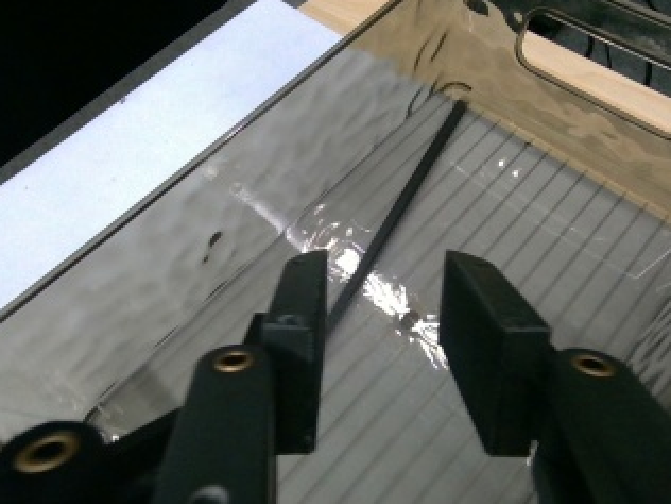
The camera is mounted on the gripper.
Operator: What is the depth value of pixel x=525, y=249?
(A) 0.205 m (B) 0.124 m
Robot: A
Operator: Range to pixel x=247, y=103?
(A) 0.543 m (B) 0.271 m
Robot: B
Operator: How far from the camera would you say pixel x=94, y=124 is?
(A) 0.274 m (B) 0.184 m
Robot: A
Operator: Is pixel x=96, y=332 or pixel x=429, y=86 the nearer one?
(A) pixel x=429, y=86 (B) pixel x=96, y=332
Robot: B
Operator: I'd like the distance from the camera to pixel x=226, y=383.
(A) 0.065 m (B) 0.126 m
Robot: A
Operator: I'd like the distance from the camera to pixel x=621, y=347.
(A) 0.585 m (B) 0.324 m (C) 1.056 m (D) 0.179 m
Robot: D
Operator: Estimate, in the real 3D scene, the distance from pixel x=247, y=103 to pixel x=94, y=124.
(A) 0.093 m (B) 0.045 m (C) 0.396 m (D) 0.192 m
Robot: A
